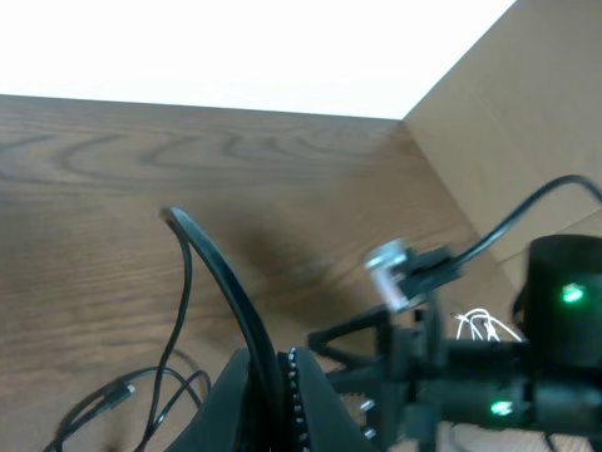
shallower of the spot at (227, 40) and the spot at (499, 309): the spot at (227, 40)
more distant: the spot at (578, 50) or the spot at (64, 322): the spot at (578, 50)
camera range gap the spot at (184, 119) over the spot at (1, 59): 187 millimetres
the spot at (473, 354) depth value: 283 millimetres
Euclidean distance the spot at (578, 50) to the spot at (499, 309): 490 millimetres
